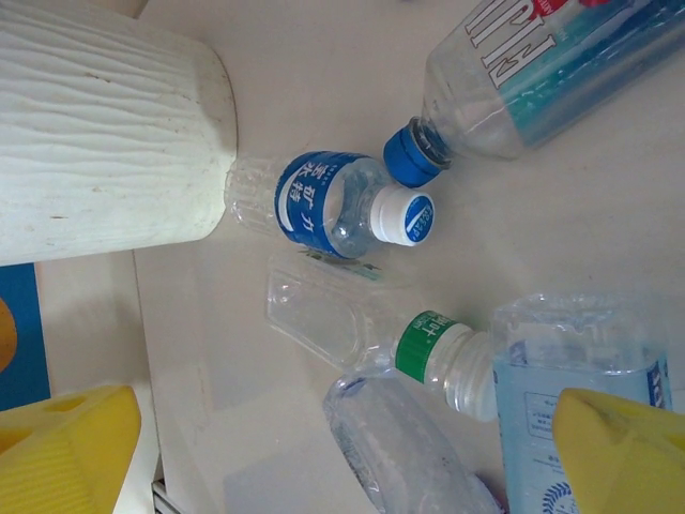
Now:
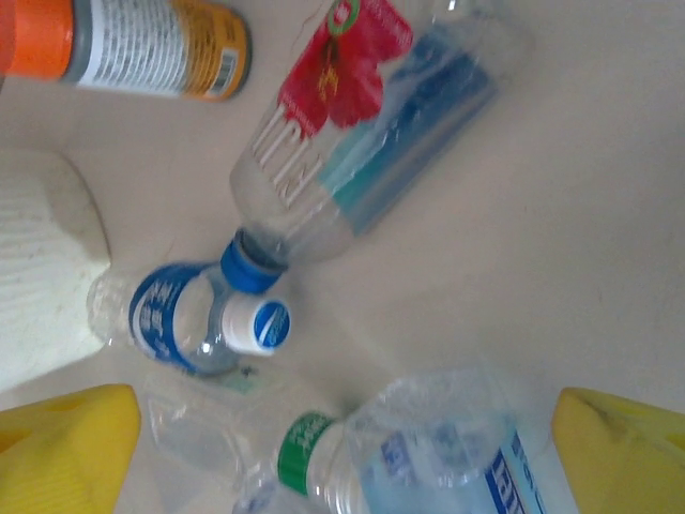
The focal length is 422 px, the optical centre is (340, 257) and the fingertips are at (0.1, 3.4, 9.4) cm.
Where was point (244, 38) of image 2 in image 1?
out of view
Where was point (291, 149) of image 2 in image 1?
[517, 28]
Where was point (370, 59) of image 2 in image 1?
out of view
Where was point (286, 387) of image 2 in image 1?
[409, 286]
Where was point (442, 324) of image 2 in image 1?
[600, 248]
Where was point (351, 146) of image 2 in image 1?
[597, 24]
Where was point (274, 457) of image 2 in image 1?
[395, 341]
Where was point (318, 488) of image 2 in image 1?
[436, 376]
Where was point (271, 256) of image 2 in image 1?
[442, 148]
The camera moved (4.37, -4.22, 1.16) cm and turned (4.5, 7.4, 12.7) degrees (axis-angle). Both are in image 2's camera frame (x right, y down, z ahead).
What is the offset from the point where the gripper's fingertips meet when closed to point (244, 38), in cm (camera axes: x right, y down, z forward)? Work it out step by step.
Match in image 1: out of view, so can't triangulate
Depth ≈ 22.2 cm
Right of the camera = (x - centre x) × depth / focal length = (244 - 340) × 22.2 / 422 = -5.1 cm
Down from the camera = (y - centre y) × depth / focal length = (38 - 257) × 22.2 / 422 = -11.5 cm
Offset = (right, down, depth) - fingertips = (-5.1, -11.5, 22.2) - (0.1, 3.4, 9.4) = (-5.2, -14.9, 12.8) cm
Between the fingers? no
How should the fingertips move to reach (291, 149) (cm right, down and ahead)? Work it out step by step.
Match in image 1: (517, 28)
Lens distortion: small
With the camera's turn undone = (517, 28) rotated by (-4.5, -7.4, -12.7) degrees = (405, 52)
Disparity in x = 405 - 291 = 114 px
Pixels from centre = 405 - 340 = 65 px
Depth = (focal length × move right - pixels from centre × move ahead) / disparity = (422 × 4.37 - 65 × 1.16) / 114 = (1844.14 - 75.4) / 114 = 1768.74 / 114 = 15.5 cm
Right of the camera = (x - centre x) × depth / focal length = (291 - 340) × 15.5 / 422 = -1.8 cm
Down from the camera = (y - centre y) × depth / focal length = (149 - 257) × 15.5 / 422 = -4.0 cm
Offset = (right, down, depth) - fingertips = (-1.8, -4.0, 15.5) - (0.1, 3.4, 9.4) = (-1.9, -7.4, 6.1) cm
Between the fingers? no
